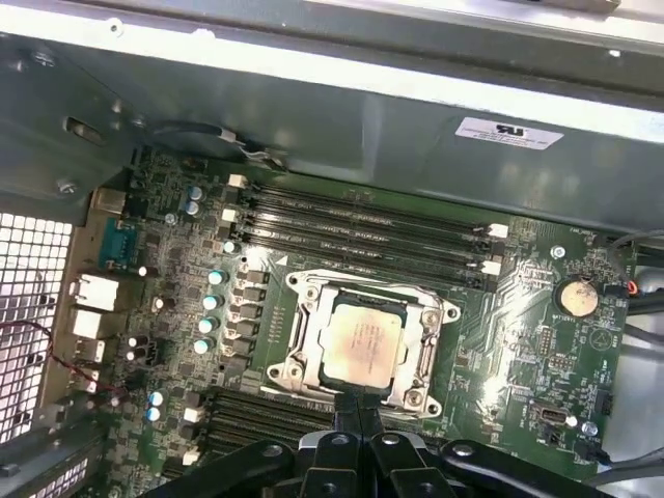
What depth does the camera see the cpu at (360, 346) at in cm?
23.2
Distance of the cover at (302, 330) from camera < 50 cm? (Y/N)
Y
For this image, is the camera closer to the surface at (407, 465) or not, when compared with the surface at (561, 151)? (Y/N)
Y
How far is it from the surface at (367, 151) over to the cover at (302, 330) in cm?
11.0
please estimate depth for the surface at (367, 151)
Give it in cm.
18.3
How far off is the surface at (561, 151) from the cpu at (360, 346) in cm?
14.2
